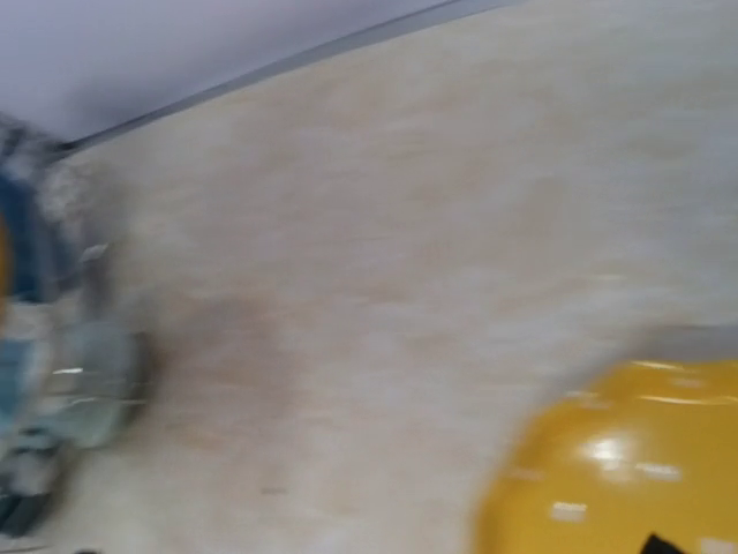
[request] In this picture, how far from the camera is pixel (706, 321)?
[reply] 10 in.
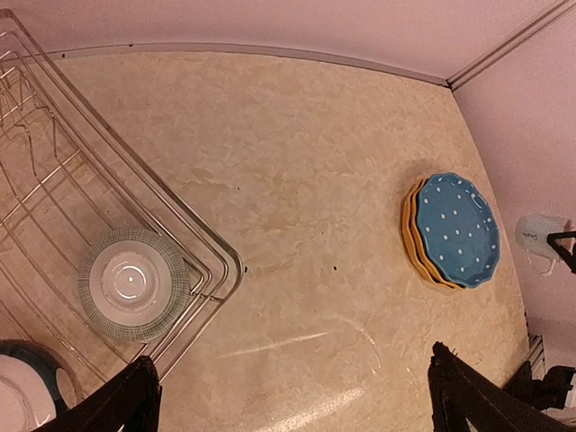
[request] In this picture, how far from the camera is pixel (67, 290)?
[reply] 10 in.
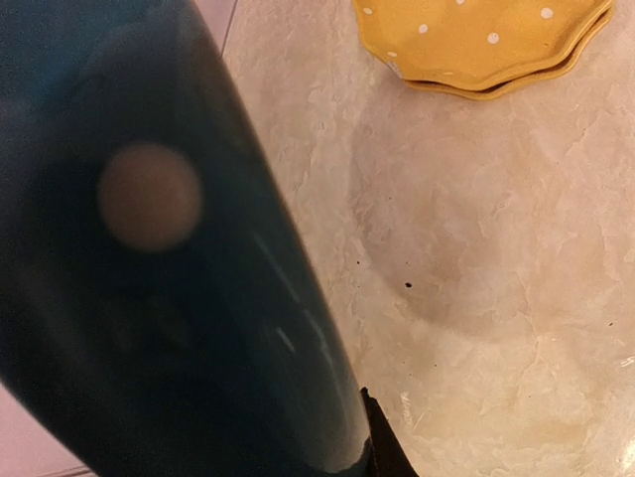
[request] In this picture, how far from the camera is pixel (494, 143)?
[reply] 8 in.
